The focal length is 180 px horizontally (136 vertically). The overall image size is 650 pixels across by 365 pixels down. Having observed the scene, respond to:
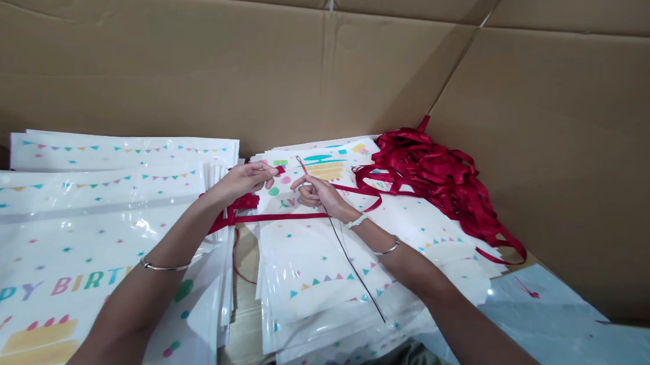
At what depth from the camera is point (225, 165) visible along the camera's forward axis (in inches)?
17.55

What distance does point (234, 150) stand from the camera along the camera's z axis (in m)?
0.462

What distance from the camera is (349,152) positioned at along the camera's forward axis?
0.613 metres

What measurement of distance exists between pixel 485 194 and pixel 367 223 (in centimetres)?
38.4

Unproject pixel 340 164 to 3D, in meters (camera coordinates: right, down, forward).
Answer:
(0.050, -0.075, 0.576)

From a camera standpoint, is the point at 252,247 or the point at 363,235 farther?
the point at 252,247

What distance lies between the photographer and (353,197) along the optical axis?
1.561 feet

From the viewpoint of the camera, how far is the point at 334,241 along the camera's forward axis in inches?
13.94

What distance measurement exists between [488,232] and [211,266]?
0.584 meters

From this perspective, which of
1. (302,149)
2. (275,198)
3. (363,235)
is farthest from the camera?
(302,149)

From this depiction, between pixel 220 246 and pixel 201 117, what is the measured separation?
436 millimetres

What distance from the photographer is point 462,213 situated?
0.447 metres

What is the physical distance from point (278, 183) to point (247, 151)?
0.631 ft

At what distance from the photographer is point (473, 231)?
0.413 meters

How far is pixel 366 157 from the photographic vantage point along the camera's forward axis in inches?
23.04

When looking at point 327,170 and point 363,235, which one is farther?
point 327,170

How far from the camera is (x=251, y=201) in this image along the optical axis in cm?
44.3

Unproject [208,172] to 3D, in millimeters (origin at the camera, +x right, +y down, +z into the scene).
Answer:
(-256, -28, 408)

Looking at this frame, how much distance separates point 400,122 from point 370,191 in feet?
1.167

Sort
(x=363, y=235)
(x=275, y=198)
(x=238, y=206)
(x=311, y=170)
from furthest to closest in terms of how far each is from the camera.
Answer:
(x=311, y=170) > (x=275, y=198) > (x=238, y=206) > (x=363, y=235)

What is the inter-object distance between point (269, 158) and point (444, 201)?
0.535 m

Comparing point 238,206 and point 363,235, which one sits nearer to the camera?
point 363,235

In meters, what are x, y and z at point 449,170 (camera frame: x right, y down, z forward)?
(0.357, -0.044, 0.507)
